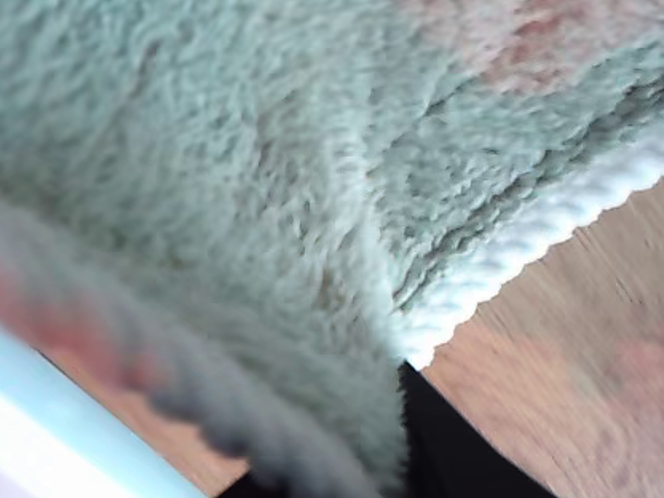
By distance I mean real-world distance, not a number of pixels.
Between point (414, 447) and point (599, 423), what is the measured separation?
3.93 inches

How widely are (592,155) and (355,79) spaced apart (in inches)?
1.77

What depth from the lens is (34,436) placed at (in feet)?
0.778

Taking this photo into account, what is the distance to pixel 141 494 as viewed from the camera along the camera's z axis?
0.253m

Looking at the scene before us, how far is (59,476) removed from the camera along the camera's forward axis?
0.800 feet

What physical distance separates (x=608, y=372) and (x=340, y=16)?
104 millimetres

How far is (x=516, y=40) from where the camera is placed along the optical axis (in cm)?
12.3

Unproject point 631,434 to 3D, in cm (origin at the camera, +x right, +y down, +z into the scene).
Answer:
(7.5, 4.7, 18.0)

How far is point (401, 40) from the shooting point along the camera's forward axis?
127 mm

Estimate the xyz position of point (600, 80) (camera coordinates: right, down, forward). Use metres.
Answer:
(0.047, -0.030, 0.124)

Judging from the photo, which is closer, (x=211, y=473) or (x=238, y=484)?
(x=238, y=484)

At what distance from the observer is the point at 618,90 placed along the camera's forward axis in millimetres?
124

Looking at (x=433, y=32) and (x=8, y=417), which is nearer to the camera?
(x=433, y=32)

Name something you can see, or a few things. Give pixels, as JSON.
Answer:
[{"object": "towel", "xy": [168, 83]}]

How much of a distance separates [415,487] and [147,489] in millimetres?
180

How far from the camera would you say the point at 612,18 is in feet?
0.390

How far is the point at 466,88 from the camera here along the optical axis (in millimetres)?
129
